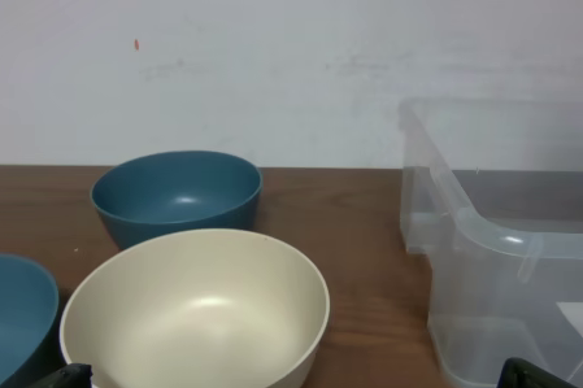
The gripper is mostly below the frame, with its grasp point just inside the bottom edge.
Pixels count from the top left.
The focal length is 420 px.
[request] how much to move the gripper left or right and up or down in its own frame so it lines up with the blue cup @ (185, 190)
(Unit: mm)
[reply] Move the gripper 120 mm left and 98 mm down.
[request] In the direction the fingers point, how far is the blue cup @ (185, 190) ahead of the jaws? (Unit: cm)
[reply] About 39.5 cm.
